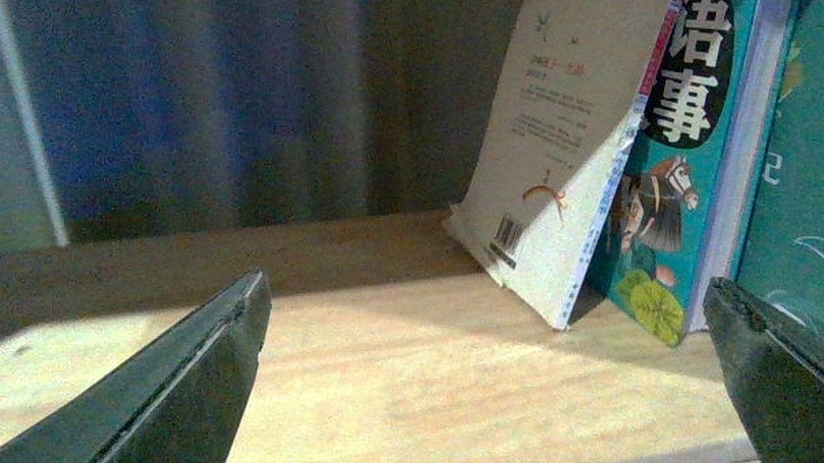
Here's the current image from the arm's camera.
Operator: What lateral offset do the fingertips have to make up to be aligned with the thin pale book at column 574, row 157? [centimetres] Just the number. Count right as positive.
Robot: 7.4
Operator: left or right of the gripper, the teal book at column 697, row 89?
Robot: right
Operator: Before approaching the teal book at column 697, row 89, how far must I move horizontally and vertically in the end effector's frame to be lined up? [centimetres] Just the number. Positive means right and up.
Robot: 12.4, -3.0
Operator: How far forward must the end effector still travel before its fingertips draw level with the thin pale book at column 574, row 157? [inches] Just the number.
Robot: 8.4
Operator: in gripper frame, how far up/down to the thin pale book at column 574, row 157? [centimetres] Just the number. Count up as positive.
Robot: -8.4
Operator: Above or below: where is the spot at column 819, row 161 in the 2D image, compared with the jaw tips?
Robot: above
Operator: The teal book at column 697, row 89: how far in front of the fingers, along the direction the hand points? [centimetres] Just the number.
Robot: 18.5
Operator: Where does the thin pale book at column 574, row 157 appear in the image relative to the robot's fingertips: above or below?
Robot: above
